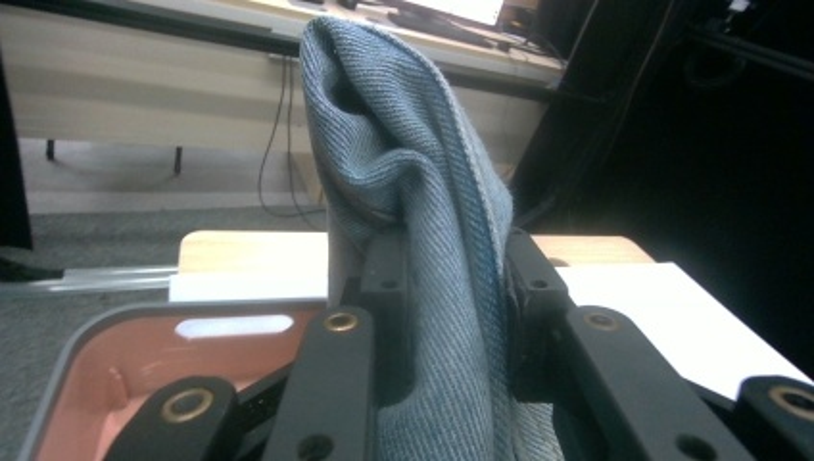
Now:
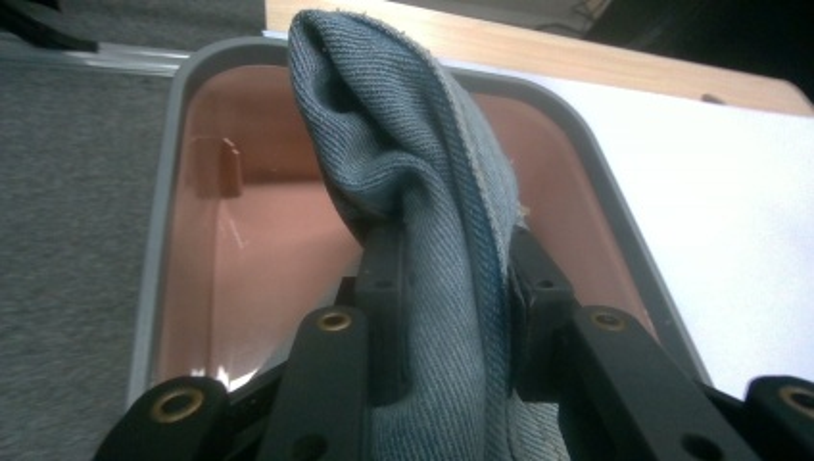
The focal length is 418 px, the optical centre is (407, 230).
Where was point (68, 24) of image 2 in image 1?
[39, 257]
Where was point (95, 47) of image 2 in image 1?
[60, 274]
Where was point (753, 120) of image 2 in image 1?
[584, 275]
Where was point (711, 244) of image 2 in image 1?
hidden
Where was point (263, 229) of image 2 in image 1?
hidden
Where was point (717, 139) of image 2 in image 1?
hidden
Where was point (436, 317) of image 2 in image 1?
moved
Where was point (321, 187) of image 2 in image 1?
hidden
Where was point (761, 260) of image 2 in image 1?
hidden
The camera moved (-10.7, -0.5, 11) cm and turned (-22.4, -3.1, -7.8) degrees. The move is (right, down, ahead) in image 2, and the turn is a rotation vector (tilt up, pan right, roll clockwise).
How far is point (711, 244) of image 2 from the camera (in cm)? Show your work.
Same point in image 1: hidden, so can't triangulate
Depth by eye: about 35.7 cm
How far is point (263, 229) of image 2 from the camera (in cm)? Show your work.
Same point in image 1: hidden, so can't triangulate
Depth by eye: about 23.2 cm
